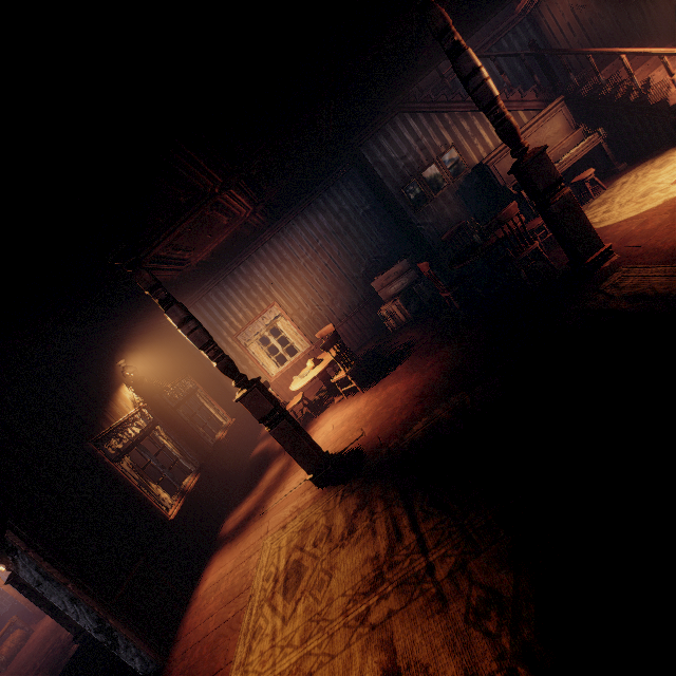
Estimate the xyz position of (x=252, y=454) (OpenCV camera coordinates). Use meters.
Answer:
(-2.00, 2.75, 7.97)

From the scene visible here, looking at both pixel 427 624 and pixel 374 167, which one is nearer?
pixel 427 624

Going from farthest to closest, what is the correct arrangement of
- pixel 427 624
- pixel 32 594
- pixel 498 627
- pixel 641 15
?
1. pixel 641 15
2. pixel 32 594
3. pixel 427 624
4. pixel 498 627

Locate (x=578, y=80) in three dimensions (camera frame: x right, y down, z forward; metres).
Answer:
(4.98, -5.33, 7.01)

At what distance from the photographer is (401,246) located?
9.02 meters

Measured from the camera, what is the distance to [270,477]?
237 inches

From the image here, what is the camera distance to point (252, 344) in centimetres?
929

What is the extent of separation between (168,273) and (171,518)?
13.3ft

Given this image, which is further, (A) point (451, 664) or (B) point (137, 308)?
(B) point (137, 308)

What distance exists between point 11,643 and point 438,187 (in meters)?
19.6

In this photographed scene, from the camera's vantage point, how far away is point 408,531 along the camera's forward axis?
2857 mm

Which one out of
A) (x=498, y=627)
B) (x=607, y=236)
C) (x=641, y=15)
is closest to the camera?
(x=498, y=627)

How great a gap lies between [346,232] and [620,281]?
631cm

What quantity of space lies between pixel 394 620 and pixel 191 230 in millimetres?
5333

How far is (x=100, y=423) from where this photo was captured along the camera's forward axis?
5.27 metres

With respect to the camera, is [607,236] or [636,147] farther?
[636,147]

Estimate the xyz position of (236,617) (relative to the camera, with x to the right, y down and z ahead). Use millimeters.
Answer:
(-1070, 2933, 3549)

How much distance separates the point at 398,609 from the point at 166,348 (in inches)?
305

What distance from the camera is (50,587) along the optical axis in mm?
3508

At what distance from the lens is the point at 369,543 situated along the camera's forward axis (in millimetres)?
3055

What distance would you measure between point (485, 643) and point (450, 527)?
0.79 m

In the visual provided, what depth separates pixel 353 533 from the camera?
3.30m

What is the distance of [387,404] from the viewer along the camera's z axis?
17.2 ft
